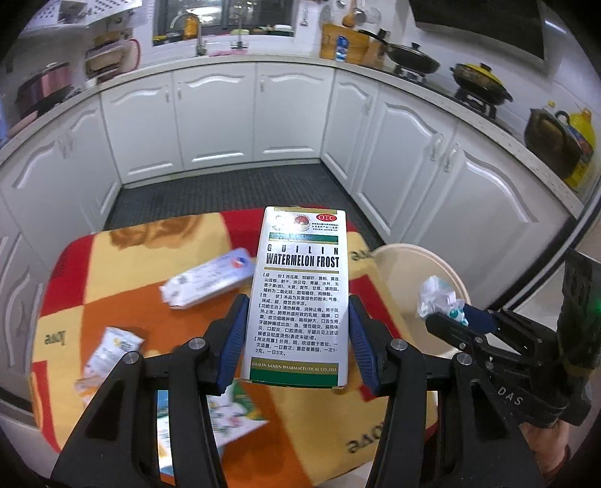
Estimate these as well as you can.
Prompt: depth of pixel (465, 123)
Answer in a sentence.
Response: Seen from the camera, pixel (465, 123) lies at a depth of 49.0 centimeters.

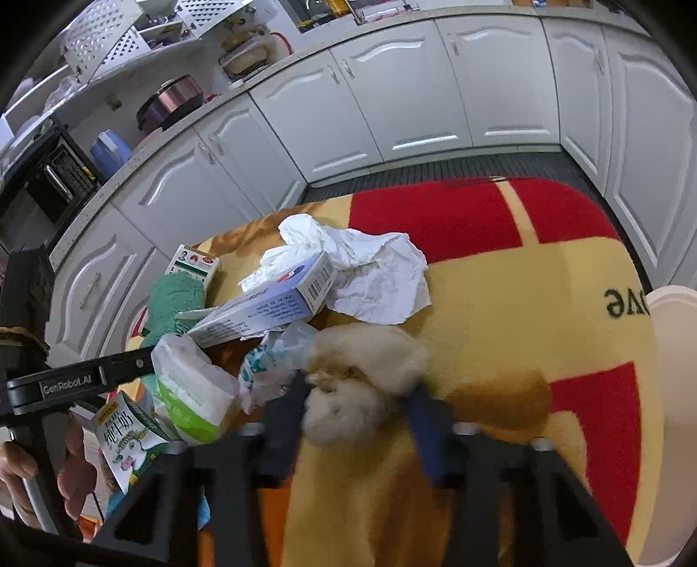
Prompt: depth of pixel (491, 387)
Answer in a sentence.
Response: Seen from the camera, pixel (491, 387) lies at a depth of 10.8 centimeters.

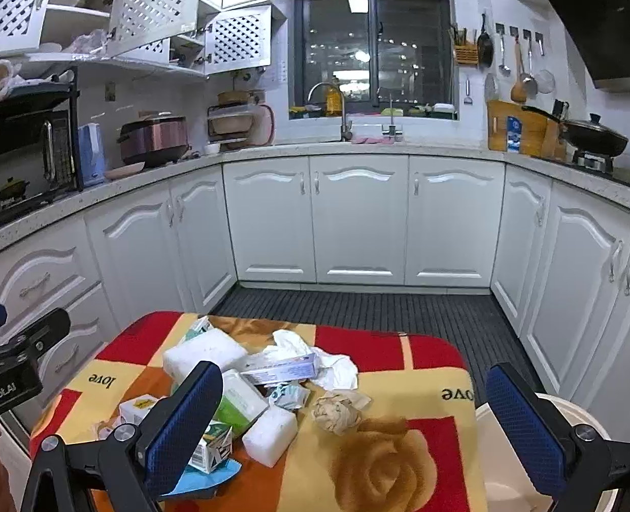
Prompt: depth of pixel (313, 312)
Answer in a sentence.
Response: Seen from the camera, pixel (313, 312) lies at a depth of 149.2 centimeters.

